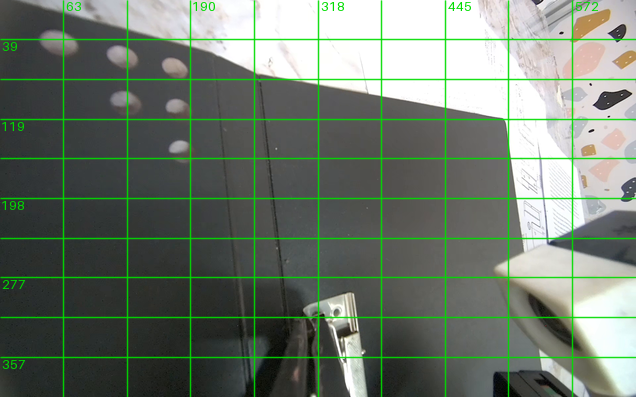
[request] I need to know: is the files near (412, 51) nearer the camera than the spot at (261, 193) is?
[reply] no
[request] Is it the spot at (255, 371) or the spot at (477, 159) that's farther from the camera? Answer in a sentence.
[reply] The spot at (477, 159) is the farther one.
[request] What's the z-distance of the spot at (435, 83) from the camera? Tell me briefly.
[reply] Estimated at 192 mm.
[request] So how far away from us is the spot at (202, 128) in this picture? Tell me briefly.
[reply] Somewhere near 87 mm.
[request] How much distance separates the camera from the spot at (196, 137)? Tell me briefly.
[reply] Close to 86 mm.
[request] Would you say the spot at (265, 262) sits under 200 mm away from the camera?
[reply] yes
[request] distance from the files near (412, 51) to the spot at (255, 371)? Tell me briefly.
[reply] 228 mm
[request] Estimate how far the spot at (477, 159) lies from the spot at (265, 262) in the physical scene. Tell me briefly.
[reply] Straight line: 213 mm.
